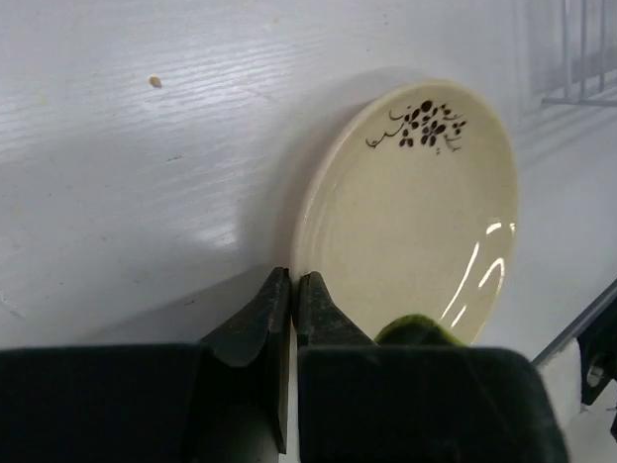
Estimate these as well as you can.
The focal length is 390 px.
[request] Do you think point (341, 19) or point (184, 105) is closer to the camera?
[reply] point (184, 105)
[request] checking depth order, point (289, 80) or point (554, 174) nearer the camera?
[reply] point (289, 80)
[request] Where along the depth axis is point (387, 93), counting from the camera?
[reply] 17.8 centimetres
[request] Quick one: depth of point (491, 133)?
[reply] 19.4 centimetres
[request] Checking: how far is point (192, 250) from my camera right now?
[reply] 13.8 centimetres
